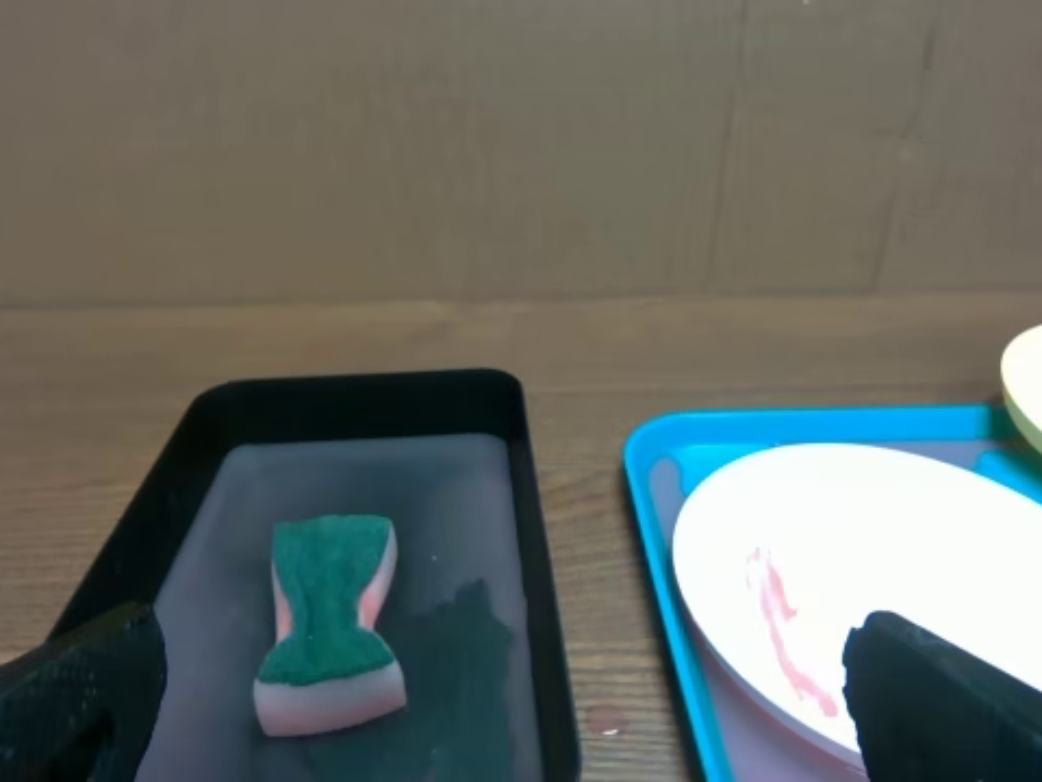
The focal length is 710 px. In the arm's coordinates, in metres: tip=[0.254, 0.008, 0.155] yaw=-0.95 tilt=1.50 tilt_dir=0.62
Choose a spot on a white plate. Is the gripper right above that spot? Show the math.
White plate: at (919, 587)
Spot straight below the gripper: below the picture
Gap right in the picture: about 0.184 m
Gap up in the picture: about 0.163 m
Picture right, in the arm's axes = (cos(yaw), sin(yaw)) = (cos(-0.95), sin(-0.95)) = (0.582, -0.813)
Picture up, in the arm's axes = (-sin(yaw), cos(yaw)) = (0.813, 0.582)
Move = gap right * picture right + gap up * picture up = 0.184 * (0.582, -0.813) + 0.163 * (0.813, 0.582) = (0.240, -0.055) m
Goal = tip + move = (0.254, 0.008) + (0.240, -0.055) = (0.494, -0.047) m
Length of the move = sqrt(0.240^2 + (-0.055)^2) = 0.246 m
Lined up (within 0.02 m)? 0.246 >= 0.02, so no
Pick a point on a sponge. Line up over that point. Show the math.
Sponge: at (333, 620)
Spot straight below the gripper: below the picture
Gap right in the picture: about -0.071 m
Gap up in the picture: about 0.132 m
Picture right, in the arm's axes = (cos(yaw), sin(yaw)) = (cos(-0.95), sin(-0.95)) = (0.582, -0.813)
Picture up, in the arm's axes = (-sin(yaw), cos(yaw)) = (0.813, 0.582)
Move = gap right * picture right + gap up * picture up = -0.071 * (0.582, -0.813) + 0.132 * (0.813, 0.582) = (0.066, 0.135) m
Goal = tip + move = (0.254, 0.008) + (0.066, 0.135) = (0.320, 0.143) m
Length of the move = sqrt(0.066^2 + 0.135^2) = 0.150 m
Lined up before the move (within 0.02 m)? 0.150 >= 0.02, so no
